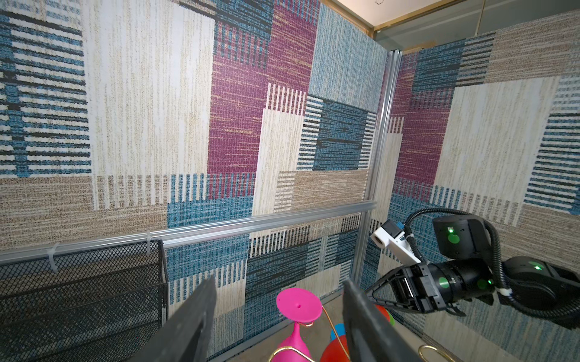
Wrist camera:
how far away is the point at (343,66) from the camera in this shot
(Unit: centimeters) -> 65 cm
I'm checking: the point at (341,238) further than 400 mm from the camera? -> Yes
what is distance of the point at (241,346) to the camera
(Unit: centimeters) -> 62 cm
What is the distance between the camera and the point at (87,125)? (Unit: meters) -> 0.34 m
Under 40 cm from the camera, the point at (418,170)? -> No
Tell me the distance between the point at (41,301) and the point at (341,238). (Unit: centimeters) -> 85 cm
